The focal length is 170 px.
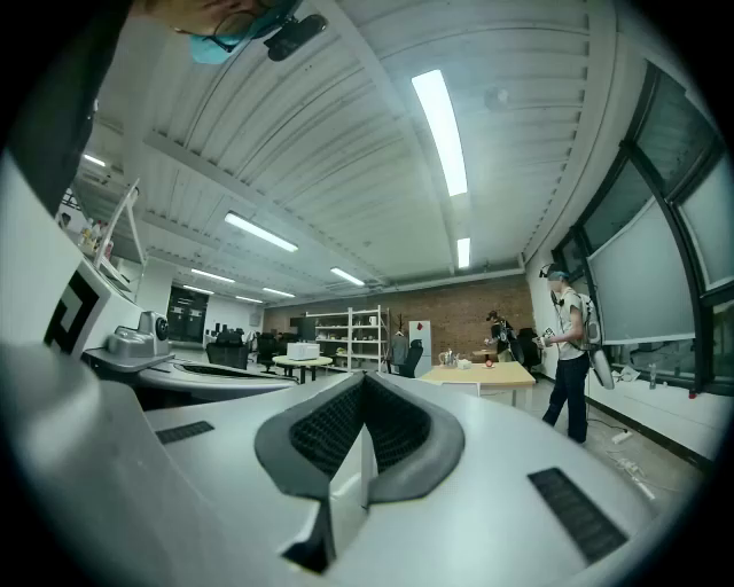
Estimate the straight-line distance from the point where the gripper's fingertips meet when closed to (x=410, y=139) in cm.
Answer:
174.8

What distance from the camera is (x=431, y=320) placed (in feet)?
14.550

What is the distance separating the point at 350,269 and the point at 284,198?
108.10 inches

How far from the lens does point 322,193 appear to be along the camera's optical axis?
1.985 metres

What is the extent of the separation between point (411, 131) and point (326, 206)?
147.2cm

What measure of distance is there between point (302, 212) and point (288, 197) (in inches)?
13.08

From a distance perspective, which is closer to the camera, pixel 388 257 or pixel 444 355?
pixel 444 355

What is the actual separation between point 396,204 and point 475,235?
1.700m

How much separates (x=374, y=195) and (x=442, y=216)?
37.71 inches

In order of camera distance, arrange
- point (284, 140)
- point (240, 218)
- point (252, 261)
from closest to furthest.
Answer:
point (284, 140) < point (240, 218) < point (252, 261)

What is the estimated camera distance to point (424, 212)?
91.72 inches

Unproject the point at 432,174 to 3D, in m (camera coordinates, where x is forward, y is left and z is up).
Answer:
(1.680, -0.744, 1.282)

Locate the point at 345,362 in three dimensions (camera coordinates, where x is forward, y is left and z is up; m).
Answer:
(4.938, 0.622, -2.209)

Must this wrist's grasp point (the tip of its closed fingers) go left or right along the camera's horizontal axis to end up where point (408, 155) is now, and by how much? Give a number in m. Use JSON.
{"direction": "right", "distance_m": 0.429}

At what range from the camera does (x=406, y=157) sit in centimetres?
149.3

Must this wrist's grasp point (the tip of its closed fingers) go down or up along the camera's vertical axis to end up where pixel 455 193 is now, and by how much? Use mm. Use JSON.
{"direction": "up", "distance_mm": 1016}

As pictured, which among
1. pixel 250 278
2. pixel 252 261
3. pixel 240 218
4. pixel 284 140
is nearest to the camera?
pixel 284 140

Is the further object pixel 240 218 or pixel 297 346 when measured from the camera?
pixel 297 346

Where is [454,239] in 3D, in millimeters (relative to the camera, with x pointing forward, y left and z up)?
(2965, -1635, 928)

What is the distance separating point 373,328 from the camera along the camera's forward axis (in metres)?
4.932

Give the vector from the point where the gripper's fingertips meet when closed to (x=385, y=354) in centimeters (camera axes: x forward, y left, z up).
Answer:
(454.0, -54.3, -178.3)

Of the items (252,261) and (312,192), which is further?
(252,261)

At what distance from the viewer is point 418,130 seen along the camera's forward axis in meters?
1.191

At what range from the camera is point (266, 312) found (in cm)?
624.9

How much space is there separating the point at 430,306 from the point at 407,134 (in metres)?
4.076

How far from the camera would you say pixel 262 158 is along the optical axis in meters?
1.405

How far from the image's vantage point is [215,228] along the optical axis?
2456mm
